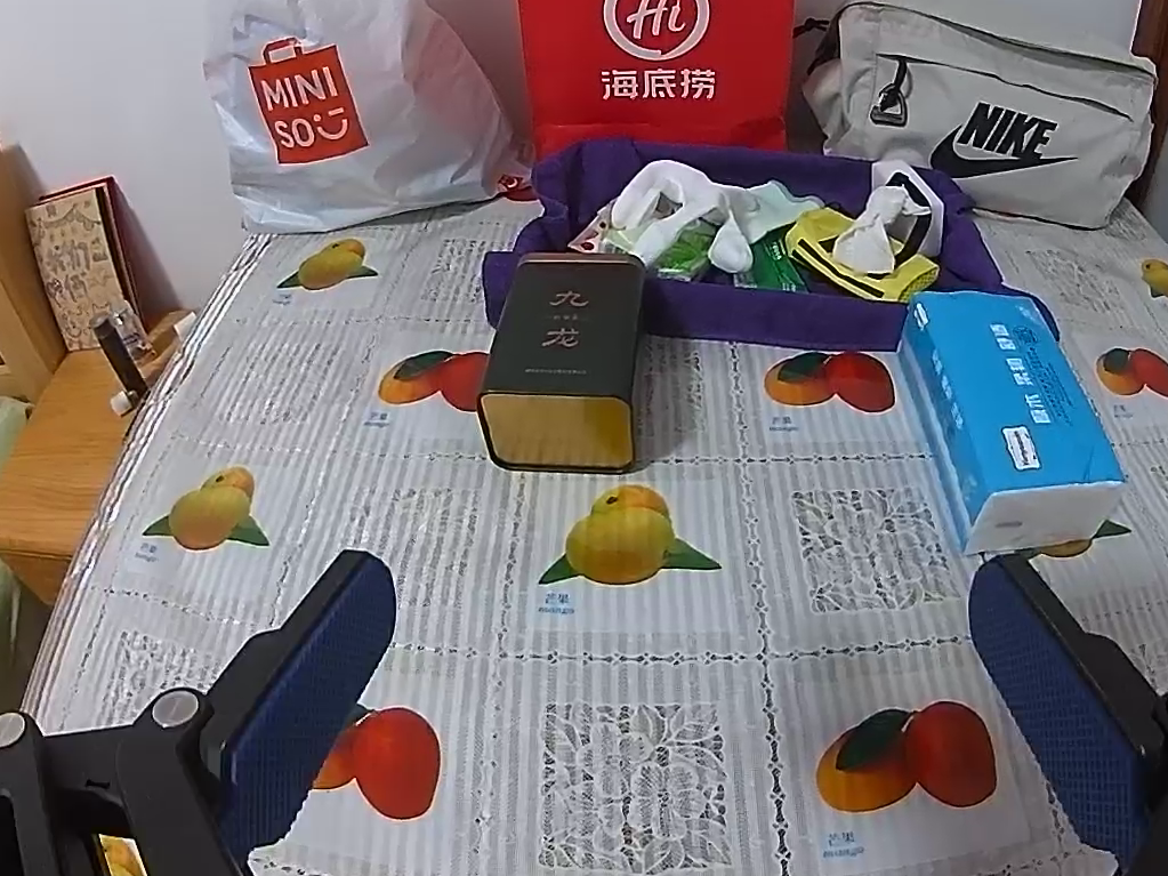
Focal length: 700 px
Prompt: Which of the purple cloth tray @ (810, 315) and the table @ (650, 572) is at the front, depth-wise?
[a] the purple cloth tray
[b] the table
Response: b

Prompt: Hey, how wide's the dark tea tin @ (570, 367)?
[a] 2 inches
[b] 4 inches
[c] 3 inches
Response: c

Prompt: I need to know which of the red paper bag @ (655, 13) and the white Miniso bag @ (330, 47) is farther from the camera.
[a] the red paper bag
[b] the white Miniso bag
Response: a

